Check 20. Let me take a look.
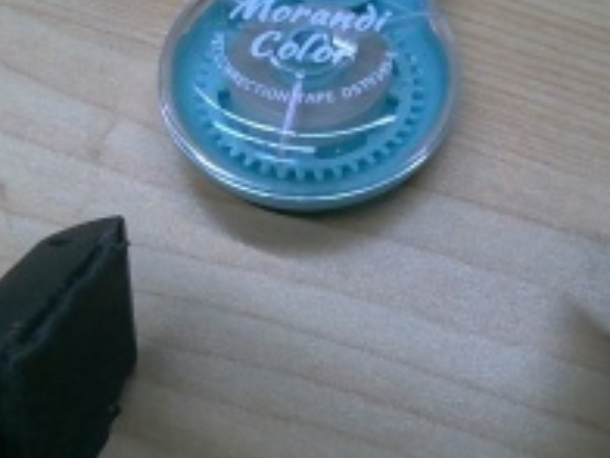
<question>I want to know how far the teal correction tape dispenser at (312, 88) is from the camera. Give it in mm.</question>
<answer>108</answer>
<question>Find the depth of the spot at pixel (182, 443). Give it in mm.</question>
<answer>98</answer>
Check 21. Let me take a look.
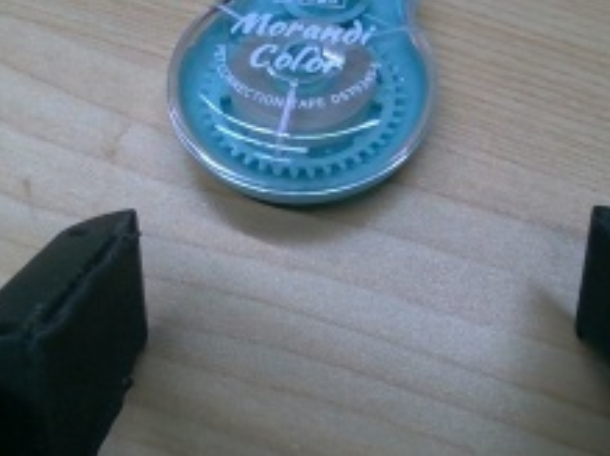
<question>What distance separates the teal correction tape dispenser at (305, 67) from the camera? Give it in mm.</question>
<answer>109</answer>
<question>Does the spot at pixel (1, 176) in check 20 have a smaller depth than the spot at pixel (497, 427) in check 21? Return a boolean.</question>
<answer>false</answer>
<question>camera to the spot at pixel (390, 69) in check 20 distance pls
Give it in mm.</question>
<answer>109</answer>
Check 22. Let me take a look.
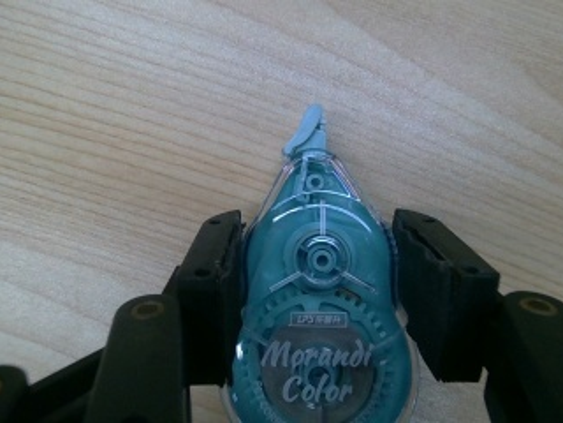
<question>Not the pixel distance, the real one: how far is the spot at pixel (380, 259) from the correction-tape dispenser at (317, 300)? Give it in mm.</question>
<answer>16</answer>
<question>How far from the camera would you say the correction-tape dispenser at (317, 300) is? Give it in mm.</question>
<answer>79</answer>
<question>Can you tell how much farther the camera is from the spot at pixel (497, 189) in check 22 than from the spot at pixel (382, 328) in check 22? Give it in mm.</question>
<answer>29</answer>
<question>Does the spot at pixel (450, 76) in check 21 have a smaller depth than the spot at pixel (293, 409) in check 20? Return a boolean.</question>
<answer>false</answer>
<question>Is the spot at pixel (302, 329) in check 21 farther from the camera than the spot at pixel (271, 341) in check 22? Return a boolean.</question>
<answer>true</answer>
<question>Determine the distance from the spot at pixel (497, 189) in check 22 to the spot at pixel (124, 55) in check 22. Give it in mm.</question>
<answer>115</answer>
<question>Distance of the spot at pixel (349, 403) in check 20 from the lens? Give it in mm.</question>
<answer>100</answer>
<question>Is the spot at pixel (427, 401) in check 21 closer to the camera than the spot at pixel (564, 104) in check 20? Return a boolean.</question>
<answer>true</answer>
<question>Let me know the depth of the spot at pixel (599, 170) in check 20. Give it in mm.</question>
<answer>117</answer>
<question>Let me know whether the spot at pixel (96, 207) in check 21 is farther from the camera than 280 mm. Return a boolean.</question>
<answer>false</answer>
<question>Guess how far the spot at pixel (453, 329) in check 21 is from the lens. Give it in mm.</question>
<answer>103</answer>
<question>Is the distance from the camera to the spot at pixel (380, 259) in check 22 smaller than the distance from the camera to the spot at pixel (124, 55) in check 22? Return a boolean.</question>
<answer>true</answer>
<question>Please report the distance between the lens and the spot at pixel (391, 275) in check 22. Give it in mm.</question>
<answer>84</answer>
